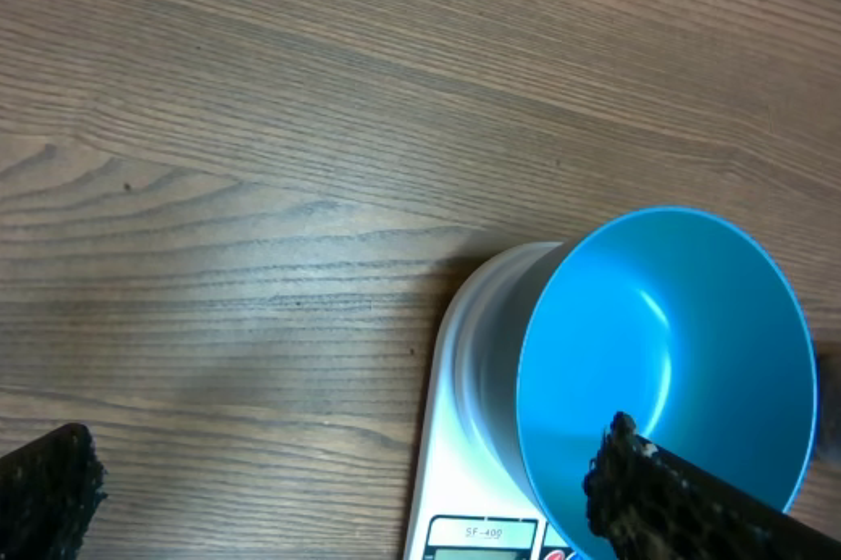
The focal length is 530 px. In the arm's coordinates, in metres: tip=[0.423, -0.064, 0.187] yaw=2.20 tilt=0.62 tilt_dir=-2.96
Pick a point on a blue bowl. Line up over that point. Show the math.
Blue bowl: pixel (669, 339)
Where the gripper would land: (246, 366)
Error right in the picture ≈ 0.231 m
Error up in the picture ≈ 0.015 m
Picture right, in the arm's axes = (cos(yaw), sin(yaw)) = (cos(2.20), sin(2.20)) = (-0.589, 0.808)
Picture up, in the arm's axes = (-sin(yaw), cos(yaw)) = (-0.808, -0.589)
Move = error right · picture right + error up · picture up = 0.231 · (-0.589, 0.808) + 0.015 · (-0.808, -0.589) = (-0.148, 0.178) m
Target = tip + move = (0.423, -0.064) + (-0.148, 0.178) = (0.275, 0.114) m
Distance to move = √((-0.148)² + 0.178²) = 0.231 m
Lined up to begin with (within 0.02 m)? 0.231 ≥ 0.02, so no
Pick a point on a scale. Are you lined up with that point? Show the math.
Scale: pixel (475, 518)
Where the gripper would land: (246, 366)
Error right in the picture ≈ 0.123 m
Error up in the picture ≈ -0.084 m
Picture right, in the arm's axes = (cos(yaw), sin(yaw)) = (cos(2.20), sin(2.20)) = (-0.589, 0.808)
Picture up, in the arm's axes = (-sin(yaw), cos(yaw)) = (-0.808, -0.589)
Move = error right · picture right + error up · picture up = 0.123 · (-0.589, 0.808) + (-0.084) · (-0.808, -0.589) = (-0.005, 0.149) m
Target = tip + move = (0.423, -0.064) + (-0.005, 0.149) = (0.418, 0.085) m
Distance to move = √((-0.005)² + 0.149²) = 0.149 m
Lined up (within 0.02 m)? 0.149 ≥ 0.02, so no
